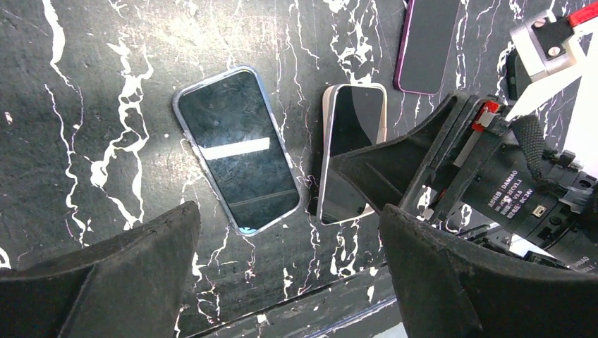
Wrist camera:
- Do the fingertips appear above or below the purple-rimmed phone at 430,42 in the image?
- below
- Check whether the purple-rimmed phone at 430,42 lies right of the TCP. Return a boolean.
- true
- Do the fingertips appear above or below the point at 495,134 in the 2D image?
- below
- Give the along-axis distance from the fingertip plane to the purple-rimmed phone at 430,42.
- 0.250 m
